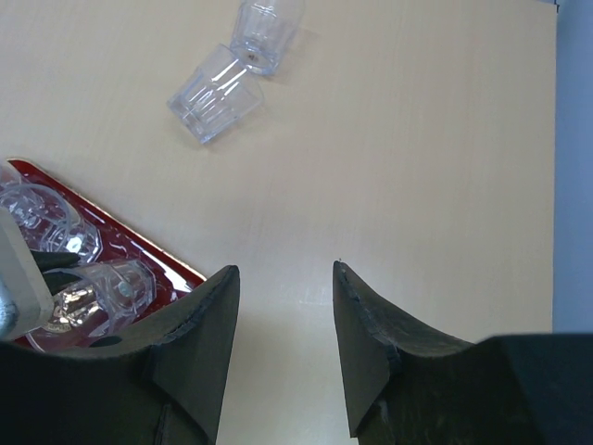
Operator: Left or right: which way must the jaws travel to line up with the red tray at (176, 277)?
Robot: left
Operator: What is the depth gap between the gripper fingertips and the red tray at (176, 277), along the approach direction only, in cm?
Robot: about 8.6 centimetres
